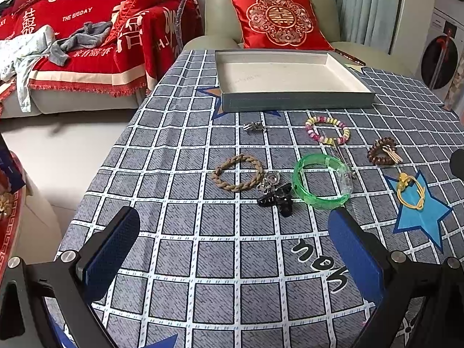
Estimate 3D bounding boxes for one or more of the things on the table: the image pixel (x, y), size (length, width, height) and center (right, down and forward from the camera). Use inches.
- black hair clip: [280, 197], [1.4, 1.2, 0.6], [1.7, 1.1, 9.1] in

